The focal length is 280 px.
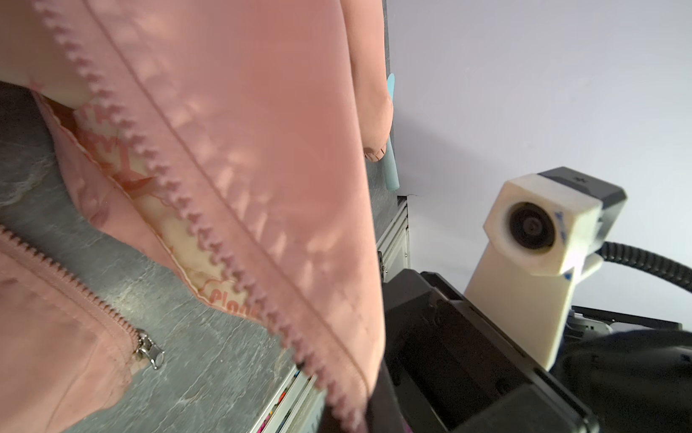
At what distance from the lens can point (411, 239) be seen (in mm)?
778

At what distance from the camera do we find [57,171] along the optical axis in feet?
0.483

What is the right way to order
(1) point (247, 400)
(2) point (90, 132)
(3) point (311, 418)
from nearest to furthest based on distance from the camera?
(2) point (90, 132) → (1) point (247, 400) → (3) point (311, 418)

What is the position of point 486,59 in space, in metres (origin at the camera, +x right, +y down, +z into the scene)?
(0.271, -0.283, 0.532)

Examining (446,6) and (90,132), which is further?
(446,6)

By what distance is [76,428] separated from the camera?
0.165m

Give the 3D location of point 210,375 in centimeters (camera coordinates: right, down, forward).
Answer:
(-11.0, 12.1, 24.0)

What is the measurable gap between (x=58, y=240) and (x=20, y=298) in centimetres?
3.6

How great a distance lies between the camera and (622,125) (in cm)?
49.8

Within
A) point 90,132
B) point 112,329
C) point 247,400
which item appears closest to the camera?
point 90,132

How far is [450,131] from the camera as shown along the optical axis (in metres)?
0.612

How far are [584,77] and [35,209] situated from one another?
2.328 feet

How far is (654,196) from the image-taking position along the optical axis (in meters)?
0.525

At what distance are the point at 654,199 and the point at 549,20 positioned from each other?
1.233 ft

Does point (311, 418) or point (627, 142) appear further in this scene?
point (627, 142)

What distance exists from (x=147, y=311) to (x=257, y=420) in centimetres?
17.5

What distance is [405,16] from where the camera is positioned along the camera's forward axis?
55.0 cm

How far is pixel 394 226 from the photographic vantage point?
2.161 feet

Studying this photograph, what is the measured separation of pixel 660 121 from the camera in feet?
1.557

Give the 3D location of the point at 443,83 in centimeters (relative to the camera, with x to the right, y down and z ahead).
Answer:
(20.4, -25.7, 57.7)

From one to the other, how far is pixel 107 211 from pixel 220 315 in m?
0.130

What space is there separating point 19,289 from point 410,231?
0.716 m

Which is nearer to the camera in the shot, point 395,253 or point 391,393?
point 391,393
